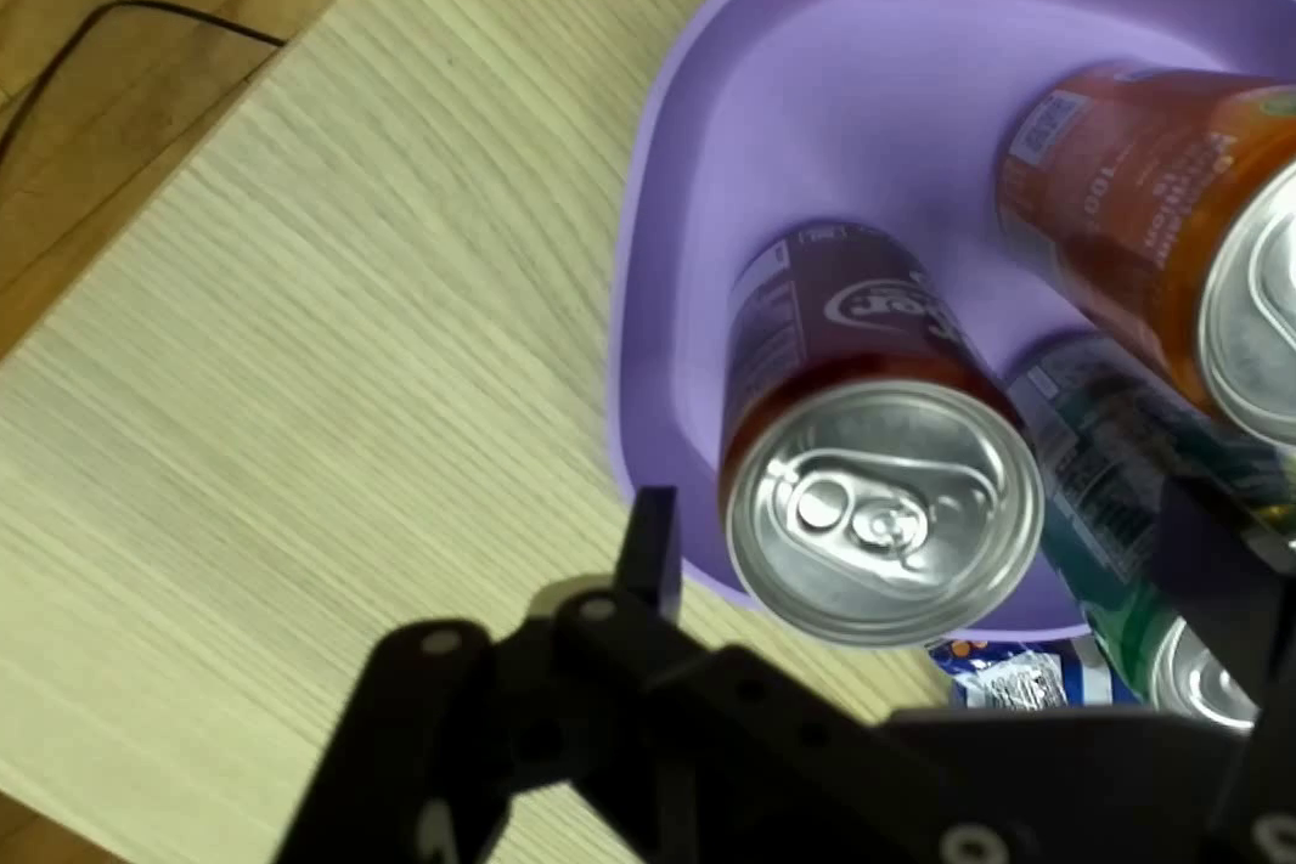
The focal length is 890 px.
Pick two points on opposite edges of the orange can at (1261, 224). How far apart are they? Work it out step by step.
Real size ≈ 5.7 cm
Edges: (1237, 424), (1279, 83)
Size in pixels = √((1279 − 1237)² + (424 − 83)²) = 344 px
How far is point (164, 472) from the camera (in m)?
0.263
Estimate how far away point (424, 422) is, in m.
0.260
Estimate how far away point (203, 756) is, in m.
0.312
